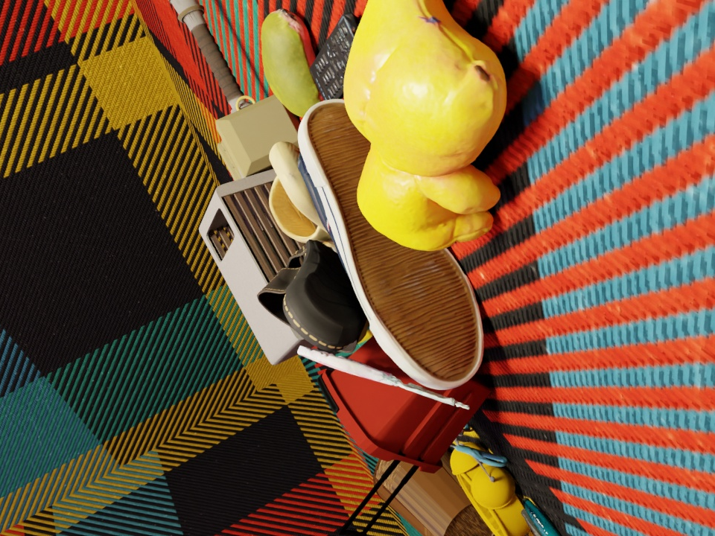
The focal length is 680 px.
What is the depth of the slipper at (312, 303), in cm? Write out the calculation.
Edge pixels: (282, 268), (359, 341)
Actual size across the view ~ 11.1 cm
Size in pixels = sqrt((359 - 282)**2 + (341 - 268)**2) = 106 px
Depth = focal length * actual size / size in pixels = 680 * 11.1 / 106 = 71.2 cm
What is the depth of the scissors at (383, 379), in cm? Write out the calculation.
Edge pixels: (296, 349), (468, 407)
Actual size across the view ~ 15.6 cm
Size in pixels = sqrt((468 - 296)**2 + (407 - 349)**2) = 182 px
Depth = focal length * actual size / size in pixels = 680 * 15.6 / 182 = 58.3 cm
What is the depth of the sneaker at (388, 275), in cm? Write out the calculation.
Edge pixels: (331, 99), (454, 388)
Actual size across the view ~ 30.8 cm
Size in pixels = sqrt((454 - 331)**2 + (388 - 99)**2) = 314 px
Depth = focal length * actual size / size in pixels = 680 * 30.8 / 314 = 66.7 cm
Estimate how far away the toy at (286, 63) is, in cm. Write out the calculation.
Edge pixels: (282, 8), (296, 116)
Actual size across the view ~ 11.5 cm
Size in pixels = sqrt((296 - 282)**2 + (116 - 8)**2) = 109 px
Depth = focal length * actual size / size in pixels = 680 * 11.5 / 109 = 71.7 cm
